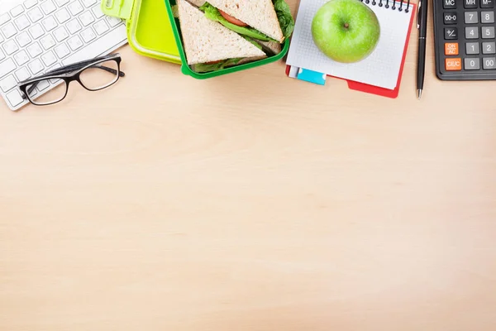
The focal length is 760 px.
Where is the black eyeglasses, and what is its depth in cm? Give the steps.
Pixel: (69, 74)
Edges: (22, 94), (120, 65)
Size in pixels = √((120 - 22)² + (94 - 65)²) = 102 px
Actual size ≈ 13.8 cm
Depth = focal length × actual size / size in pixels = 760 × 13.8 / 102 = 102.8 cm
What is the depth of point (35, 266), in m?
1.05
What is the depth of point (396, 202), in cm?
108.2
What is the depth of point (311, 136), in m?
1.07
